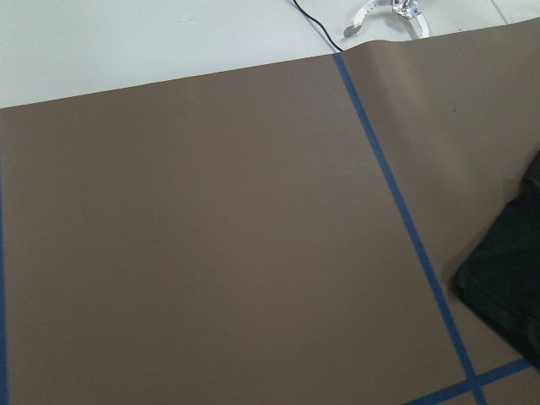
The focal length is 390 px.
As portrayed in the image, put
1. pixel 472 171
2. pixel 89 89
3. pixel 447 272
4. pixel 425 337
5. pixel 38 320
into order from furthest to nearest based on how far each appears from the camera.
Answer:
pixel 89 89 > pixel 472 171 > pixel 447 272 > pixel 425 337 > pixel 38 320

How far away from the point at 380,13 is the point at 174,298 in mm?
589

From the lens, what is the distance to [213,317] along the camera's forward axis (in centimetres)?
36.4

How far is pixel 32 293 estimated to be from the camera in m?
0.355

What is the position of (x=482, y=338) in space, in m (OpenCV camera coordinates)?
(0.209, 0.132, 0.386)

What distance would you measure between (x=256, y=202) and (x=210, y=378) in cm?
17.3

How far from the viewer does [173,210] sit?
1.307 feet

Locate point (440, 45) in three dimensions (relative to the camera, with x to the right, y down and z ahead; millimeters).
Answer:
(227, -213, 524)

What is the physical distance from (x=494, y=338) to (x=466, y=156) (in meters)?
0.205

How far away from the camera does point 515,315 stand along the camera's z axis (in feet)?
1.303

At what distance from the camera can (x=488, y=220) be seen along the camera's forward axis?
0.437m

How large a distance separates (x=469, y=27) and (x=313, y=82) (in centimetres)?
40.7

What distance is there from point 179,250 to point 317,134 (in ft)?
0.661

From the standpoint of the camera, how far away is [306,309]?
1.237 feet

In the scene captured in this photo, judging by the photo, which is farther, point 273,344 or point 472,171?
point 472,171

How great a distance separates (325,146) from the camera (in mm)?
446

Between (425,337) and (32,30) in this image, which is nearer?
(425,337)

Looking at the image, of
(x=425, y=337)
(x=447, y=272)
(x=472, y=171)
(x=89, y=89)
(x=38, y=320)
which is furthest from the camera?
(x=89, y=89)

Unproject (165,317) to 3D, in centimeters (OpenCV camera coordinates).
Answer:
(-9.6, 10.3, 36.0)

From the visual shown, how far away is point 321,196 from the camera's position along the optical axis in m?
0.423

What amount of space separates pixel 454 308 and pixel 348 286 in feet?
0.362

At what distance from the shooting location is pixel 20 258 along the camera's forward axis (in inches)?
14.35
